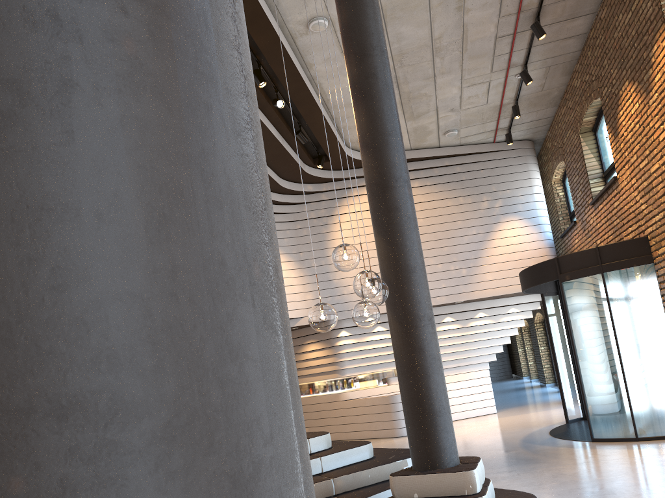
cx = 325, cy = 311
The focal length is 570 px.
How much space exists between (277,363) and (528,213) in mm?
13480

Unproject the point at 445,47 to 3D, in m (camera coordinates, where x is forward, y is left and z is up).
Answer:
(8.64, -1.80, 3.98)

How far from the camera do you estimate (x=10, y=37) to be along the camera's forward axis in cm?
25

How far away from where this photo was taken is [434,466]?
4.41 m

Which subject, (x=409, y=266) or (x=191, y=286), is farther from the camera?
(x=409, y=266)

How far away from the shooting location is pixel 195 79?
0.31m

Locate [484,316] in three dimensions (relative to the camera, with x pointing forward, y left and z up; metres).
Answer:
(13.62, -3.78, -0.13)

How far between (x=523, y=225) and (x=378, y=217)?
9.10 metres

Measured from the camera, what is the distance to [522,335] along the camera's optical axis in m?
23.7

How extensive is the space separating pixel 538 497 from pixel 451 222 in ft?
26.3

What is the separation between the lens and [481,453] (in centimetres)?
882

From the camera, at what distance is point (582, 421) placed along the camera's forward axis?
10.4 metres

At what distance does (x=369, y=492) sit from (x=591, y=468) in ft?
9.67

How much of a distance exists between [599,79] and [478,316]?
240 inches

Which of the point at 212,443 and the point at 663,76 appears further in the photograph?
the point at 663,76

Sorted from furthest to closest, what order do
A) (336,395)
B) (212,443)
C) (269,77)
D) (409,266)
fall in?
(336,395) → (269,77) → (409,266) → (212,443)

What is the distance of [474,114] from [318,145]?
312 cm

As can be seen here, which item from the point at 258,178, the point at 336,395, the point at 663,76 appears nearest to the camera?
the point at 258,178

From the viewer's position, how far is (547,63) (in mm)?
9632

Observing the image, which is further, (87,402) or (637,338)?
(637,338)

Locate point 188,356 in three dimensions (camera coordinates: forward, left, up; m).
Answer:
(0.27, 0.07, -0.02)

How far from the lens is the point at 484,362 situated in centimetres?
1413

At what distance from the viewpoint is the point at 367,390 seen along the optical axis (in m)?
13.4
